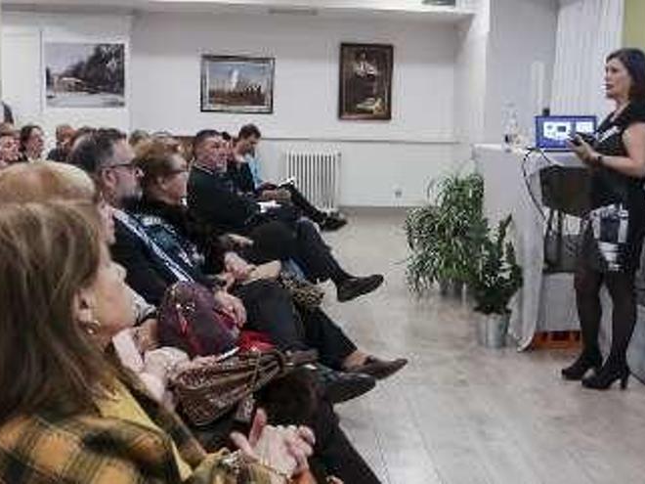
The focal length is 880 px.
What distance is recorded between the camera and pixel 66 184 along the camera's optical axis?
2130 millimetres

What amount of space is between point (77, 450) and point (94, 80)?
9.62 metres

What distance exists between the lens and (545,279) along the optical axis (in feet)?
15.1

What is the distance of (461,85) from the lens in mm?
10418

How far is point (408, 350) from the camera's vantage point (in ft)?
15.2

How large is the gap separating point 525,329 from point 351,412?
1.37 meters

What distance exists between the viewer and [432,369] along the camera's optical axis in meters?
4.28

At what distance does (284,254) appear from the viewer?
481 cm

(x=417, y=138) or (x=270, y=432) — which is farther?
(x=417, y=138)

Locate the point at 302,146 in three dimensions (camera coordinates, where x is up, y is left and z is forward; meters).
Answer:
(1.16, 0.24, 10.68)

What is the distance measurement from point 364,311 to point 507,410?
5.98ft

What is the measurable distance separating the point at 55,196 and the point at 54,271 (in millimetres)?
929

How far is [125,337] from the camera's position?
214 cm

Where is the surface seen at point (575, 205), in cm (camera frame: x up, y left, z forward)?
(17, -121, 423)

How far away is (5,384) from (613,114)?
11.1ft

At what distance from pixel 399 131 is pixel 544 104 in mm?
2368

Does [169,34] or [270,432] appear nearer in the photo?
[270,432]

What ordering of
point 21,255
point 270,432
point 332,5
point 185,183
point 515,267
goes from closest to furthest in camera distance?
point 21,255, point 270,432, point 185,183, point 515,267, point 332,5

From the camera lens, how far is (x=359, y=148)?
35.1 feet

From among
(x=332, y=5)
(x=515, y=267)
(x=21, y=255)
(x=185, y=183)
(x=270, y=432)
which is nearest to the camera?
(x=21, y=255)

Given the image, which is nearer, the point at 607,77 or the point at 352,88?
the point at 607,77

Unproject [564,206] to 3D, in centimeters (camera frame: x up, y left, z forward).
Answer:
(17, -118, 431)

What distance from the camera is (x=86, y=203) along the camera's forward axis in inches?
56.4
